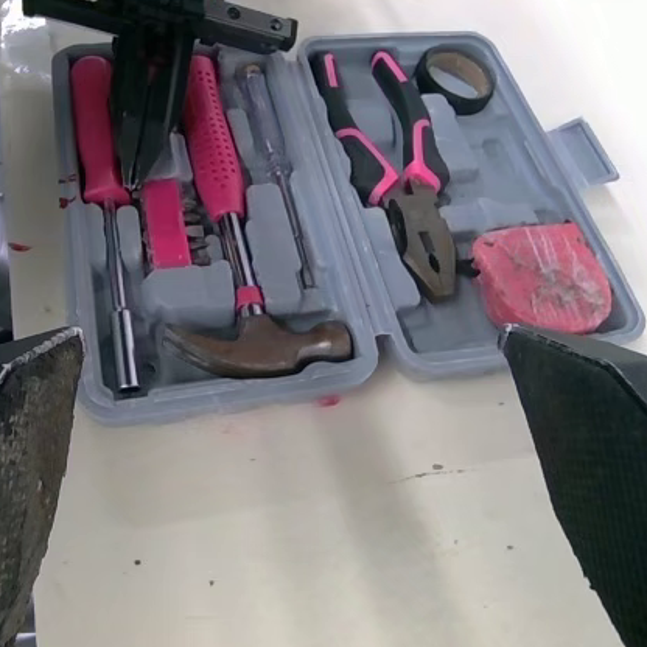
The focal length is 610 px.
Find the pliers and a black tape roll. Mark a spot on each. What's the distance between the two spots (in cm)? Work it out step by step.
Pliers: at (409, 193), depth ≈ 28.3 cm
Black tape roll: at (450, 59), depth ≈ 32.4 cm
Difference across the image ≈ 8.7 cm
Depth difference = 32.4 - 28.3 = 4.1 cm
Straight-line distance = √(difference across the image² + depth difference²) = √(8.7² + 4.1²) = 9.6 cm
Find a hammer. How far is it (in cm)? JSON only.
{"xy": [263, 349], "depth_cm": 24.2}
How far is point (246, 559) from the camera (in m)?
0.22
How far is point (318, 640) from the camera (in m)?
0.21
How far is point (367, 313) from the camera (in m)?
0.26
